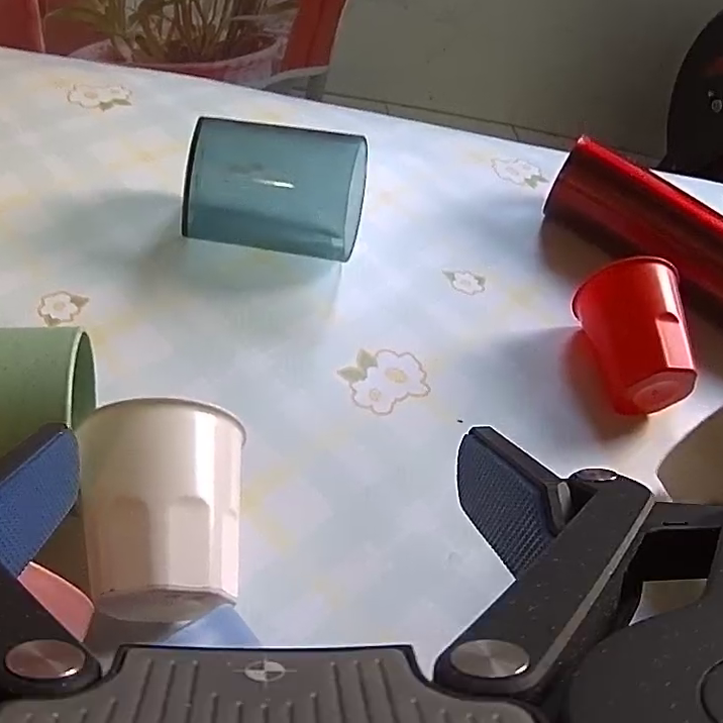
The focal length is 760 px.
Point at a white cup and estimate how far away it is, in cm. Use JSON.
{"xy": [163, 501], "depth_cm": 23.2}
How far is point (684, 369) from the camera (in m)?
0.335
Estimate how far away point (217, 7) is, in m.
1.018
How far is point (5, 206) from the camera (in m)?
0.403
